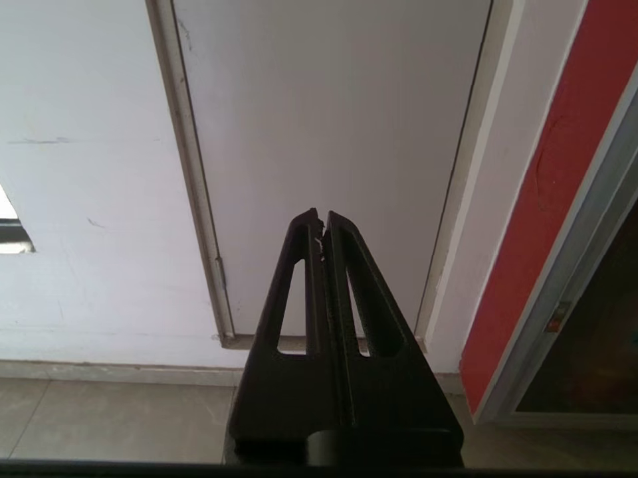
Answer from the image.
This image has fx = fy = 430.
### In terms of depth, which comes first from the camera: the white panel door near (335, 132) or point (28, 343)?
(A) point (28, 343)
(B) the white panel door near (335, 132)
(B)

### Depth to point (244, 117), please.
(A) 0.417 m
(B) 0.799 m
(B)

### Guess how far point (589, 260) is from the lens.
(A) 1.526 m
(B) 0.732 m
(B)

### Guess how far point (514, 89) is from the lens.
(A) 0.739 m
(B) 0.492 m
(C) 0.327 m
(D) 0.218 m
(A)

